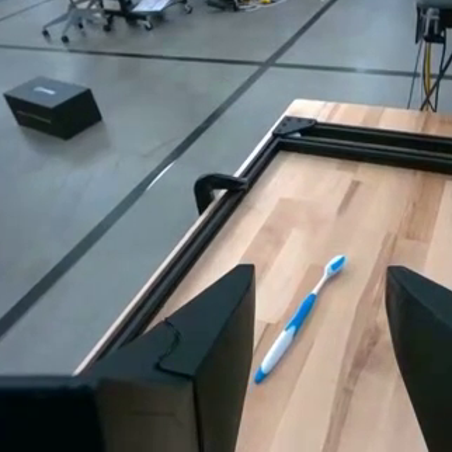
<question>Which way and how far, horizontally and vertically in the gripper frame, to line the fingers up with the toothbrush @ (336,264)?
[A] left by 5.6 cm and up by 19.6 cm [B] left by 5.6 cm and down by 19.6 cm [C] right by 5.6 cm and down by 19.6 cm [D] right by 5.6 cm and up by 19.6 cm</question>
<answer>C</answer>
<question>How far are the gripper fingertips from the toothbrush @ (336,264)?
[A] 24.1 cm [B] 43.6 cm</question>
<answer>B</answer>
